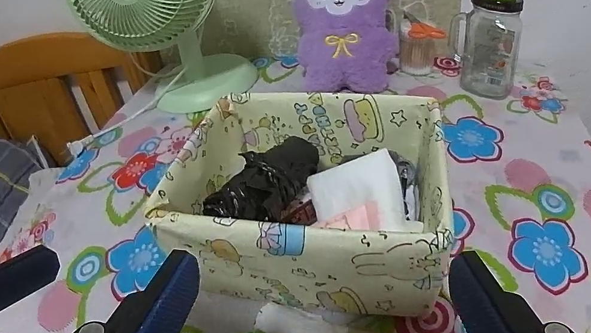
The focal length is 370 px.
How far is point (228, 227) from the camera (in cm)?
20.9
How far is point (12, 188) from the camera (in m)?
0.698
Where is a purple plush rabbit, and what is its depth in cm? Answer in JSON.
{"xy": [347, 44], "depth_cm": 47.5}
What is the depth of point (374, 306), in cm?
24.0
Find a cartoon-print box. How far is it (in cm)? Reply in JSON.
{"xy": [367, 272], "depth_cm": 21.4}
